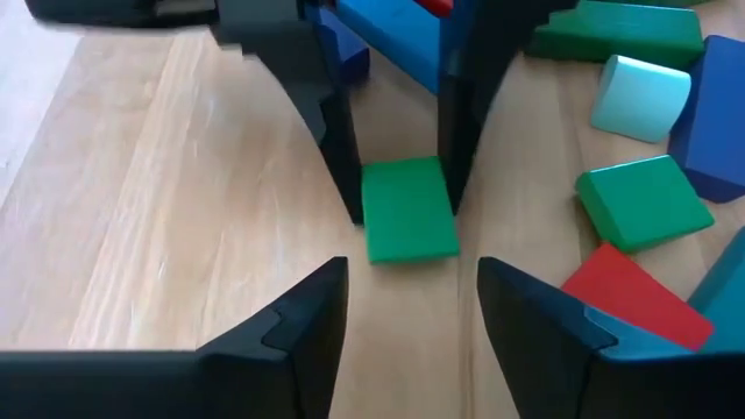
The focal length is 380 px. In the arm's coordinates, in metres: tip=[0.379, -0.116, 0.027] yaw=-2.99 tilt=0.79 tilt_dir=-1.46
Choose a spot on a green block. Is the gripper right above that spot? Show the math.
Green block: at (410, 220)
Where the gripper would land: (400, 302)
Offset right in the image ≈ 0.003 m
Offset up in the image ≈ 0.024 m
Image right, in the arm's axes = (cos(yaw), sin(yaw)) = (cos(-2.99), sin(-2.99)) = (-0.989, -0.151)
Image up, in the arm's axes = (-sin(yaw), cos(yaw)) = (0.151, -0.989)
Move = offset right * image right + offset up * image up = 0.003 * (-0.989, -0.151) + 0.024 * (0.151, -0.989) = (0.001, -0.024) m
Target = tip + move = (0.379, -0.116) + (0.001, -0.024) = (0.380, -0.140) m
Length of the move = sqrt(0.001^2 + (-0.024)^2) = 0.024 m
Lined up (within 0.02 m)? 0.024 >= 0.02, so no
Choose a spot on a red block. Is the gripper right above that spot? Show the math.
Red block: at (611, 284)
Where the gripper would land: (400, 302)
Offset right in the image ≈ 0.067 m
Offset up in the image ≈ 0.002 m
Image right, in the arm's axes = (cos(yaw), sin(yaw)) = (cos(-2.99), sin(-2.99)) = (-0.989, -0.151)
Image up, in the arm's axes = (-sin(yaw), cos(yaw)) = (0.151, -0.989)
Move = offset right * image right + offset up * image up = 0.067 * (-0.989, -0.151) + 0.002 * (0.151, -0.989) = (-0.066, -0.012) m
Target = tip + move = (0.379, -0.116) + (-0.066, -0.012) = (0.313, -0.128) m
Length of the move = sqrt((-0.066)^2 + (-0.012)^2) = 0.067 m
Lined up (within 0.02 m)? 0.067 >= 0.02, so no
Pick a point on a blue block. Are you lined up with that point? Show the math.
Blue block: at (707, 143)
Where the gripper would land: (400, 302)
Offset right in the image ≈ 0.123 m
Offset up in the image ≈ 0.060 m
Image right, in the arm's axes = (cos(yaw), sin(yaw)) = (cos(-2.99), sin(-2.99)) = (-0.989, -0.151)
Image up, in the arm's axes = (-sin(yaw), cos(yaw)) = (0.151, -0.989)
Move = offset right * image right + offset up * image up = 0.123 * (-0.989, -0.151) + 0.060 * (0.151, -0.989) = (-0.113, -0.078) m
Target = tip + move = (0.379, -0.116) + (-0.113, -0.078) = (0.266, -0.194) m
Length of the move = sqrt((-0.113)^2 + (-0.078)^2) = 0.137 m
Lined up (within 0.02 m)? 0.137 >= 0.02, so no
